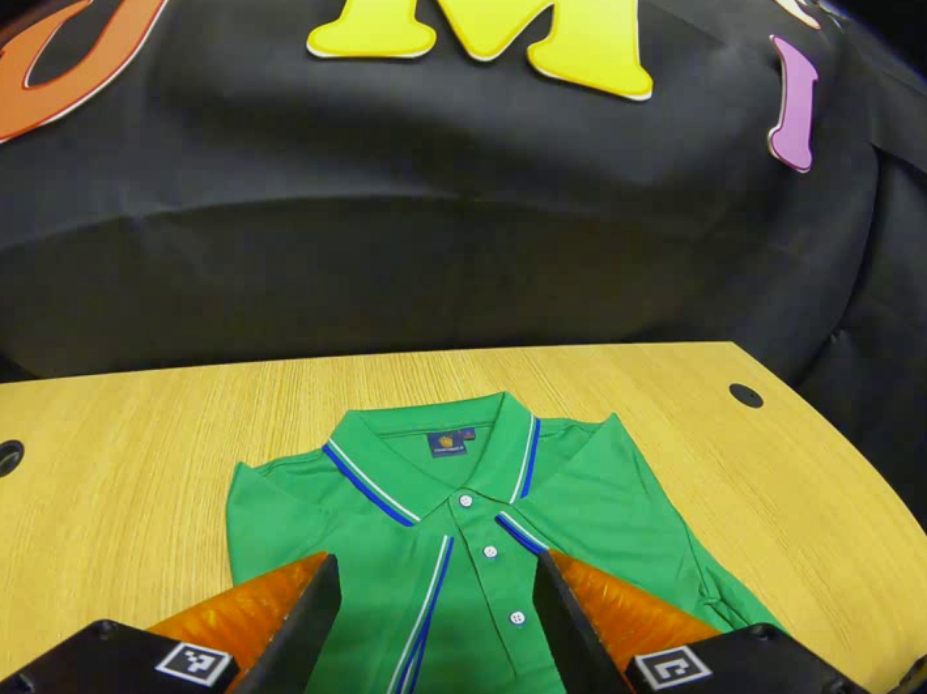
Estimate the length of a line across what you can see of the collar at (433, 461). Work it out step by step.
Physical size ~ 14.1 cm
Endpoints: (344, 473), (535, 449)
Size in pixels = sqrt((535 - 344)**2 + (473 - 449)**2) = 193 px
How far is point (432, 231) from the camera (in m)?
0.347
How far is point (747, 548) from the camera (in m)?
0.239
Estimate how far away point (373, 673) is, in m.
0.159
